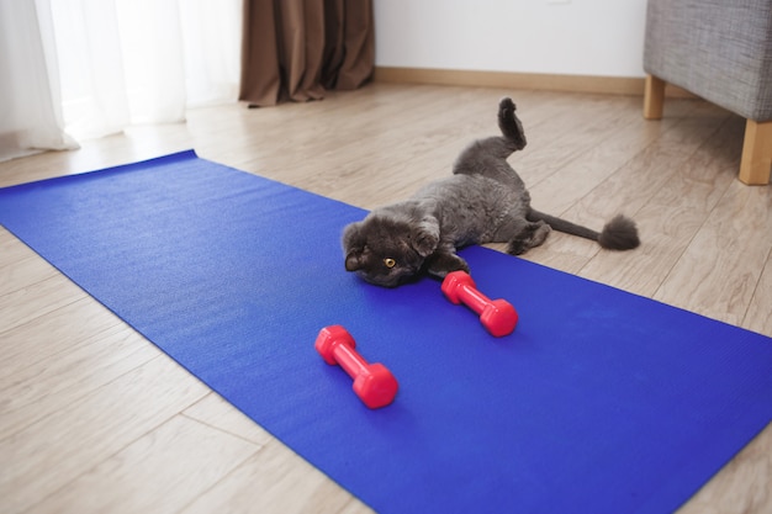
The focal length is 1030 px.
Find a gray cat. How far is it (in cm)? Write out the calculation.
Pixel: (464, 217)
Opposite edges: (343, 247), (629, 220)
Apparent size = sqrt((629 - 343)**2 + (247 - 220)**2) = 287 px
Actual size ~ 56.9 cm
Depth = focal length * actual size / apparent size = 1030 * 56.9 / 287 = 204.2 cm
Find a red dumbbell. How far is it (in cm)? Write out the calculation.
Pixel: (357, 367)
Opposite edges: (321, 330), (391, 401)
Apparent size = sqrt((391 - 321)**2 + (401 - 330)**2) = 100 px
Actual size ~ 15.5 cm
Depth = focal length * actual size / apparent size = 1030 * 15.5 / 100 = 159.7 cm
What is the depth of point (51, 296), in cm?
197.8
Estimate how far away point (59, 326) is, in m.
1.868
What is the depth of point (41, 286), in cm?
201.9
